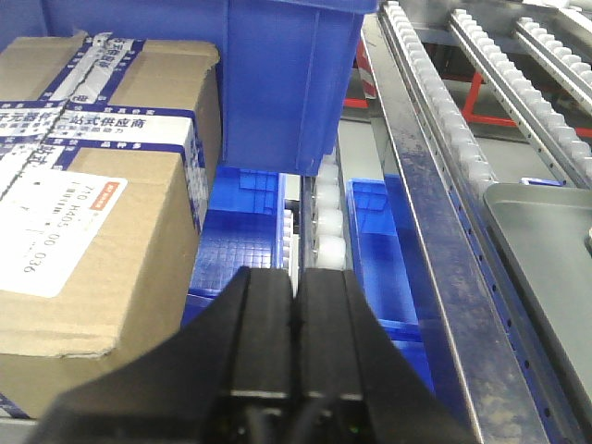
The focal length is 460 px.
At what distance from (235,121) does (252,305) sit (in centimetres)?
29.8

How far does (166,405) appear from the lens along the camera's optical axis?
0.198 feet

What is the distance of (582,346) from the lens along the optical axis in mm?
316

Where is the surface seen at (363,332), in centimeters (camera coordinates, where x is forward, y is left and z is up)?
(9.1, -1.5, -2.6)

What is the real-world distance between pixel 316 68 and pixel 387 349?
0.293m

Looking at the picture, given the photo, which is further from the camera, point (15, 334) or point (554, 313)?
point (554, 313)

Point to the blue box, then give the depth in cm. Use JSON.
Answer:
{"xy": [287, 79], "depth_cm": 34.7}

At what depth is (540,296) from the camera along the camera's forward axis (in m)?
0.348

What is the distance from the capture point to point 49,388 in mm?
193

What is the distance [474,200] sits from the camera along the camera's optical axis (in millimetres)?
432

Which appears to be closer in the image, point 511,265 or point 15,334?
point 15,334

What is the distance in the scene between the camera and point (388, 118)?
508mm

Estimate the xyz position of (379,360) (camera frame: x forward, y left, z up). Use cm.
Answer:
(8.1, -1.7, -2.8)

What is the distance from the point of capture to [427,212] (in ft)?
1.221

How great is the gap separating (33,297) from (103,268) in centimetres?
2.8

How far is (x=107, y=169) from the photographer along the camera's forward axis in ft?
0.791

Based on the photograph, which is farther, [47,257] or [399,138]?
[399,138]

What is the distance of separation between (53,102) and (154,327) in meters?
0.157
